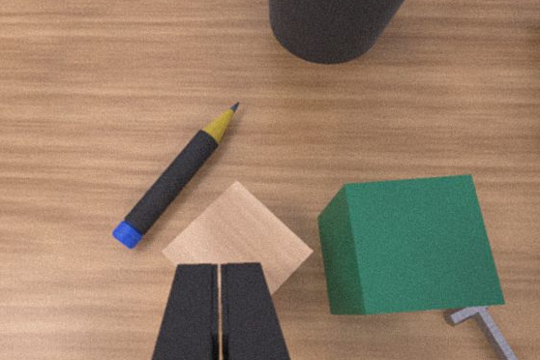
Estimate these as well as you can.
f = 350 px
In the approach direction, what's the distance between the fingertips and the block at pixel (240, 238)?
2.6cm

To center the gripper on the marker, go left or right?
left

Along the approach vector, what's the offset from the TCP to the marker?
6.7cm

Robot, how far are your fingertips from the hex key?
12.0cm

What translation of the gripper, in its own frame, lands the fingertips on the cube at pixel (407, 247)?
6.1cm right, then 0.6cm up, then 1.6cm forward

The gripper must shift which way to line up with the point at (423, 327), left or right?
right

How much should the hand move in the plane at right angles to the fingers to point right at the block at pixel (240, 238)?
0.8cm right, then 0.5cm up

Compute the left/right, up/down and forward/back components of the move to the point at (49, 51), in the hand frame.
8.8cm left, then 6.6cm up, then 12.9cm forward

